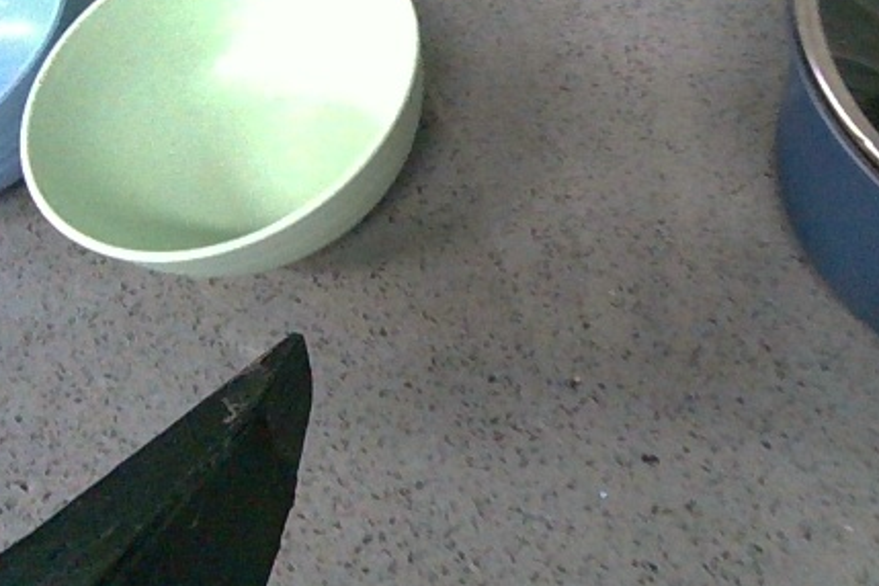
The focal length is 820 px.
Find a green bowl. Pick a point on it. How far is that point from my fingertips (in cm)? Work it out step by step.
Where the fingertips would meet: pixel (624, 359), depth ≈ 10.0 cm
Green bowl: pixel (220, 119), depth ≈ 33.1 cm
Ahead = object depth − fingertip depth = 33.1 − 10.0 = 23.1 cm
Right of the fingertips ≈ -14.6 cm
Down from the fingertips ≈ -4.5 cm
Distance = √(ahead² + right² + down²) = √(23.1² + (-14.6)² + (-4.5)²) = 27.7 cm
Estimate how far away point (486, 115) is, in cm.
32.2
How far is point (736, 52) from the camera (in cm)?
32.3
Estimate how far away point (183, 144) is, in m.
0.321
